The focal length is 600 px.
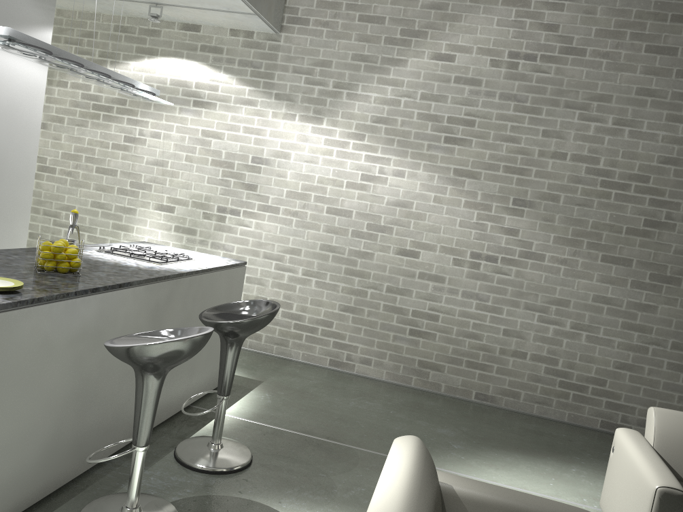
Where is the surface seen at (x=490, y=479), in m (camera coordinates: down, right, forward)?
(1.41, 0.94, 3.80)

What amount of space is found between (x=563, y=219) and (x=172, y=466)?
368cm

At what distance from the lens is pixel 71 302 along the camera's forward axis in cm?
268

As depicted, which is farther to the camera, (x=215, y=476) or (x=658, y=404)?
(x=658, y=404)

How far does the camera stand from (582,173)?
5.09 metres

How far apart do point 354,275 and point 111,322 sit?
112 inches

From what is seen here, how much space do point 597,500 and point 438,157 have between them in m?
2.97

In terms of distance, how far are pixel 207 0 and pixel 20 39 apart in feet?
7.53

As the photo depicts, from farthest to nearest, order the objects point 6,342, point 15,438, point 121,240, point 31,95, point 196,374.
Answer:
point 121,240 → point 31,95 → point 196,374 → point 15,438 → point 6,342

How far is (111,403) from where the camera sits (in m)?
3.16

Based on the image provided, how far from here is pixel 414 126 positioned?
17.6 feet

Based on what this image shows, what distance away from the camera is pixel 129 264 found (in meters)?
3.66

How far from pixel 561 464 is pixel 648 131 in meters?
2.78

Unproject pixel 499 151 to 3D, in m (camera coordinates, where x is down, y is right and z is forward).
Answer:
(-0.90, 1.37, 5.23)

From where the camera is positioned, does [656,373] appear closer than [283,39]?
Yes

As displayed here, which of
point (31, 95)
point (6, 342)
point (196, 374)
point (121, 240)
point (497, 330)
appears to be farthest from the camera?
point (121, 240)

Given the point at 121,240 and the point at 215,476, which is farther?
the point at 121,240

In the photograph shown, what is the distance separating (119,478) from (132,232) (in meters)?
3.40

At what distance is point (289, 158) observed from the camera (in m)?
5.64

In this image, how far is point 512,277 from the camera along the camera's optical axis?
207 inches

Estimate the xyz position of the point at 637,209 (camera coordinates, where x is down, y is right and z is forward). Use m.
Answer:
(-0.39, 2.47, 5.01)

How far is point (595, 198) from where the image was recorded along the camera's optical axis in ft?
16.7

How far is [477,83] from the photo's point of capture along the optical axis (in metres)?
5.24
